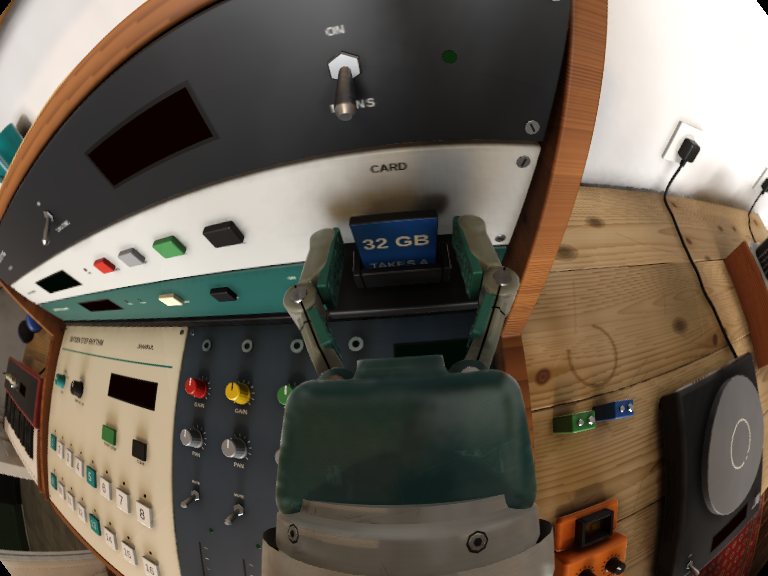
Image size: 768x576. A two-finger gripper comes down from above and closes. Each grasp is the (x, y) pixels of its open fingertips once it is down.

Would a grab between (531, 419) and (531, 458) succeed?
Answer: No

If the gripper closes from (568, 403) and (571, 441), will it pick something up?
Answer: Yes

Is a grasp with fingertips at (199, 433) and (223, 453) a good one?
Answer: No

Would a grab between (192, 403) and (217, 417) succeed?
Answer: No

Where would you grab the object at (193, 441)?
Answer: [[195, 417], [196, 457]]

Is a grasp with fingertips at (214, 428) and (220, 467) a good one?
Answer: No

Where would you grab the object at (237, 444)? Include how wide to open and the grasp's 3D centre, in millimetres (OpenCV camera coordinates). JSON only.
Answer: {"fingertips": [[236, 427], [240, 468]], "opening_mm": 38, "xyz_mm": [-130, 142, 201]}

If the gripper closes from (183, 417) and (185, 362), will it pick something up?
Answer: No

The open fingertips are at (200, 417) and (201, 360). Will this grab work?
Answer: Yes

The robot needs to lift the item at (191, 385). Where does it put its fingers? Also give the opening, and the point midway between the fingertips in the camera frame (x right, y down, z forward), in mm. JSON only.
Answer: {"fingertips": [[196, 406], [203, 369]], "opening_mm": 40, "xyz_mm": [-185, 101, 231]}

